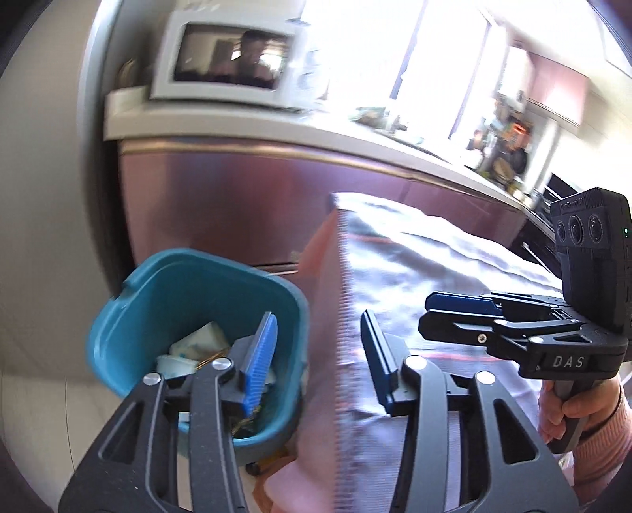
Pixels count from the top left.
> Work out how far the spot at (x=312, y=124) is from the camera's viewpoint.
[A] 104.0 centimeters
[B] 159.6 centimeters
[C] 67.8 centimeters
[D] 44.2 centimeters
D
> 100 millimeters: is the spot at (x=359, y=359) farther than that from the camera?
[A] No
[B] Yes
B
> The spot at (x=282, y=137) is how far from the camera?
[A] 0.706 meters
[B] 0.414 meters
B
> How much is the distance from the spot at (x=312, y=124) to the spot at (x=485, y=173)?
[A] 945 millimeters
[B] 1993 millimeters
B
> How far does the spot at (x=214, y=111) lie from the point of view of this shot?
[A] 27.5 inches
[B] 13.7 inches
B
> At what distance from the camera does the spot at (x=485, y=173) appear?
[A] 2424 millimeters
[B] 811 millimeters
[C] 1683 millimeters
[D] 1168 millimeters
C
